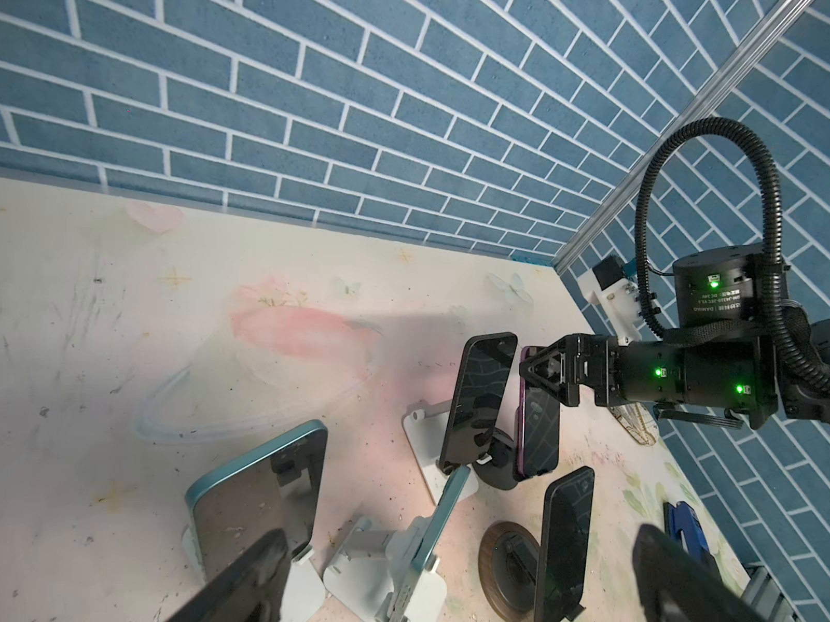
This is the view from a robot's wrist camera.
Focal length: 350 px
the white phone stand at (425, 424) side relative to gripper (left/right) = left
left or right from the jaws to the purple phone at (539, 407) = right
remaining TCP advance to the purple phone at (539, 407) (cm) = 29
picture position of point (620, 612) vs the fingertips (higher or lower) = lower
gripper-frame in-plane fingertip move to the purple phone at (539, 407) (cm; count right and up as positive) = (10, -17)
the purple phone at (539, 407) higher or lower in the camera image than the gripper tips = higher
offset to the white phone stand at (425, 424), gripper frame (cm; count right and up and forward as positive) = (-4, -20, 29)
